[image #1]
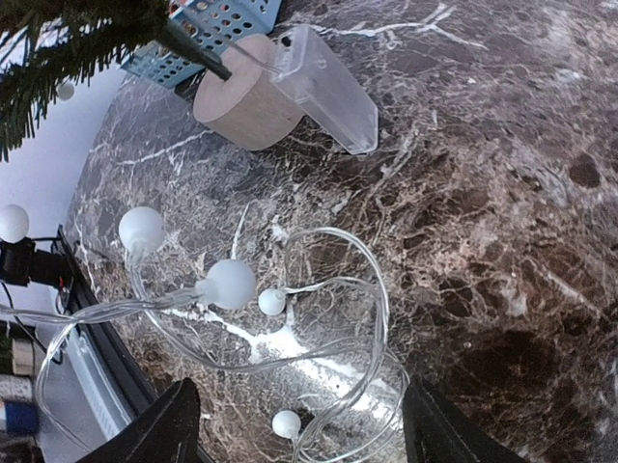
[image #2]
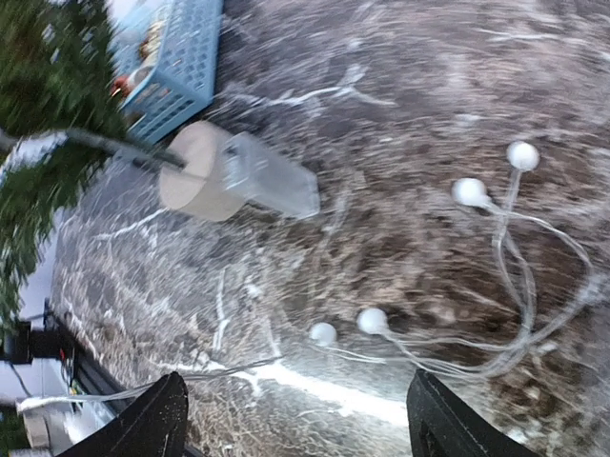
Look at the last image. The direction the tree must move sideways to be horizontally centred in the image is right.
